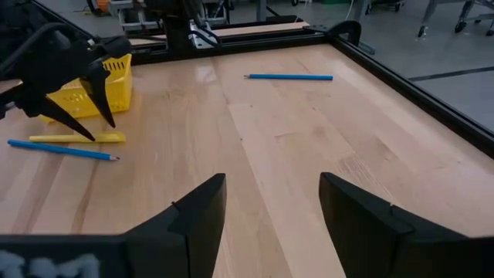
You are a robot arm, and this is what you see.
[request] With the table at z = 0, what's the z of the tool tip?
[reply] ~14.2 centimetres
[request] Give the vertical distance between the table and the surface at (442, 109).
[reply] ~1.6 centimetres
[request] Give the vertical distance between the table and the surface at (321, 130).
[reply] ~0.0 centimetres
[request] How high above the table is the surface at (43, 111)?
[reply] ~7.6 centimetres
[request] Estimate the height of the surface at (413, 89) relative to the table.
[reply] ~1.6 centimetres
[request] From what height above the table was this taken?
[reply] ~22.8 centimetres
